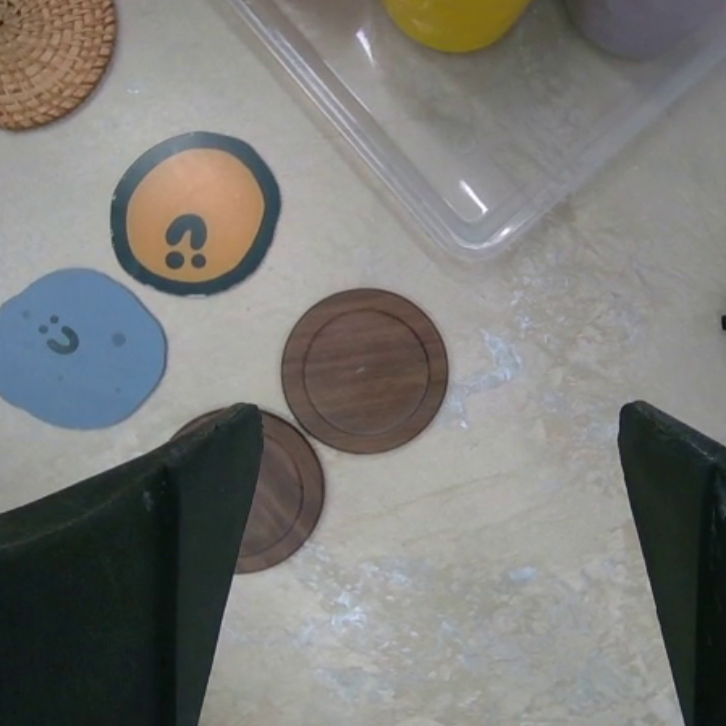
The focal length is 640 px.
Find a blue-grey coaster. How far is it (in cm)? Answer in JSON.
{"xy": [71, 353], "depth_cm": 33.0}
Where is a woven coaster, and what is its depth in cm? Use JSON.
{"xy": [15, 23], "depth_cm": 31.8}
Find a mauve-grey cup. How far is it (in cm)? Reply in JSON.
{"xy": [636, 2], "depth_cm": 30.4}
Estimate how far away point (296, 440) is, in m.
0.342
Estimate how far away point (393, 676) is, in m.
0.360
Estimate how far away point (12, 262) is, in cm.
32.6
